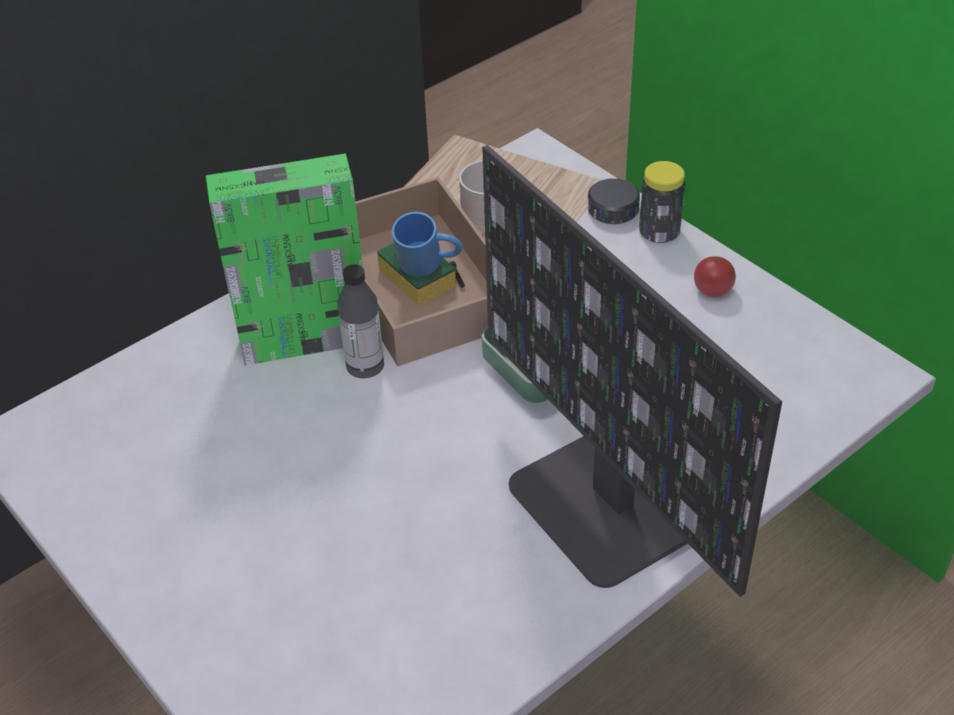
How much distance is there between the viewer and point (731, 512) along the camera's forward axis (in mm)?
1439

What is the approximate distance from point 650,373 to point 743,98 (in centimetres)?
97.0

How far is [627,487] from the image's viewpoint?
5.530 feet

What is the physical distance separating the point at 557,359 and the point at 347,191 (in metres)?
0.372

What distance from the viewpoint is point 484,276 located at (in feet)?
6.751

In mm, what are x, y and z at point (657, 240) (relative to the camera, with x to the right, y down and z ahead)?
(288, -187, 2104)

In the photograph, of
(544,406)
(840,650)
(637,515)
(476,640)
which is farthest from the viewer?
(840,650)

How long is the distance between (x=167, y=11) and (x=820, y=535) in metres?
1.549

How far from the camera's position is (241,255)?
1.802m

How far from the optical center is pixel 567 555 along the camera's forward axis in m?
1.676

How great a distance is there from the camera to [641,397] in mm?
1505

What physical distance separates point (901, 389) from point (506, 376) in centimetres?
56.1

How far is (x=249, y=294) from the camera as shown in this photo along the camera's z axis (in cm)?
185.2

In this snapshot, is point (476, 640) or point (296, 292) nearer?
point (476, 640)

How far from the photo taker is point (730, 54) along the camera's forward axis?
2247 millimetres

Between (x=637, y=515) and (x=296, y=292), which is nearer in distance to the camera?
(x=637, y=515)

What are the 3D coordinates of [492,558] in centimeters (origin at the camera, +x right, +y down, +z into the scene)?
(2.0, 25.6, 168.2)
